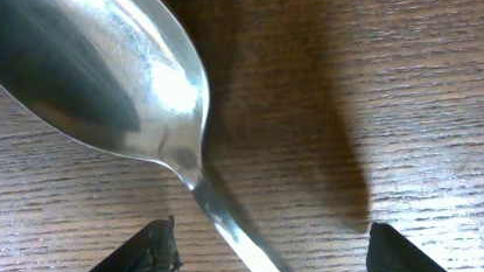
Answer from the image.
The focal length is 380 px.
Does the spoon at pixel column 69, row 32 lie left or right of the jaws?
left
